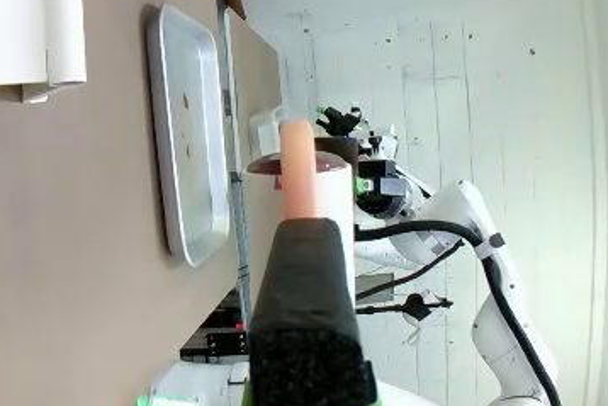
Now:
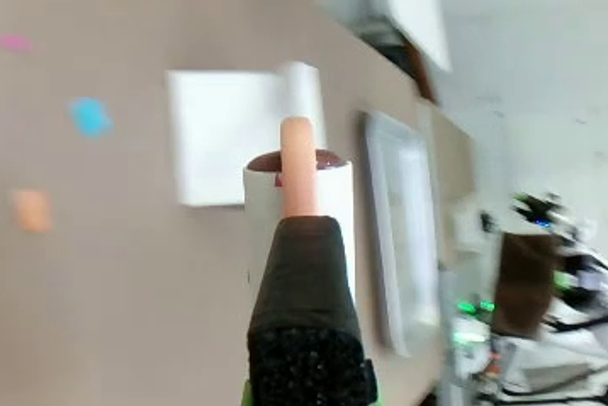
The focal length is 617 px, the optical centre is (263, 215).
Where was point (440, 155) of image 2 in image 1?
[240, 63]
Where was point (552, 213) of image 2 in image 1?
[353, 124]
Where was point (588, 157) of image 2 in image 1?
[395, 74]
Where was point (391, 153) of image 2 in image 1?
[183, 53]
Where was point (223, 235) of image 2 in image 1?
out of view
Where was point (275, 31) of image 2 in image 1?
out of view
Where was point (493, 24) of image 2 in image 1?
out of view
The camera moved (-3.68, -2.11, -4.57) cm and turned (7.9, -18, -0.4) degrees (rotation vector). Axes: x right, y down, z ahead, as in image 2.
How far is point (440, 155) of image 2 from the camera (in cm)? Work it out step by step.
Match in image 1: (240, 63)
Lens distortion: too large to triangulate
Depth ≈ 231.3 cm
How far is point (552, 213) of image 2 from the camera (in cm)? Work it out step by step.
Match in image 1: (353, 124)
Lens distortion: too large to triangulate
Depth ≈ 218.7 cm
